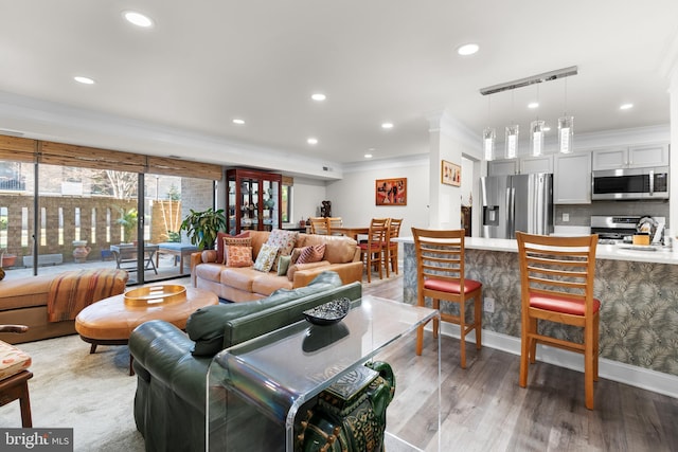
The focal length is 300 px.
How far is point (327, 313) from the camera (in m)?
1.179
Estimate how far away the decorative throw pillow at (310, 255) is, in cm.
382.8
